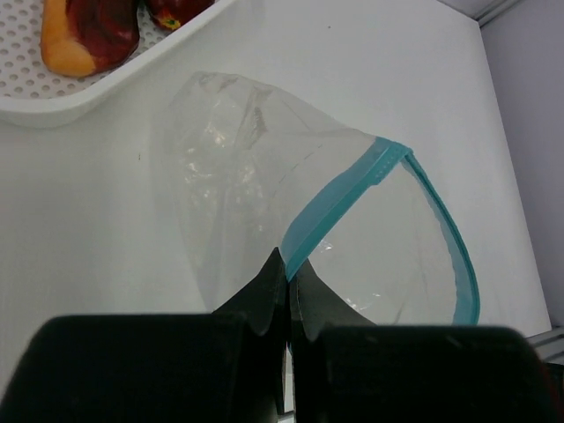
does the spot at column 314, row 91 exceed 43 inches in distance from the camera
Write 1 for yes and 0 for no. 0
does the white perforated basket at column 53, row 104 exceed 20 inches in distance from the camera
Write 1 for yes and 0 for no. 0
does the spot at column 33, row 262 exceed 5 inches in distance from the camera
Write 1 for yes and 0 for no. 1
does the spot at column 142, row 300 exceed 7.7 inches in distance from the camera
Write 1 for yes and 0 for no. 1
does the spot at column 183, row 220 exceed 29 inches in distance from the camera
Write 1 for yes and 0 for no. 0
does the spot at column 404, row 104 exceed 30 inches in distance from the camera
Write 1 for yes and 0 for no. 0
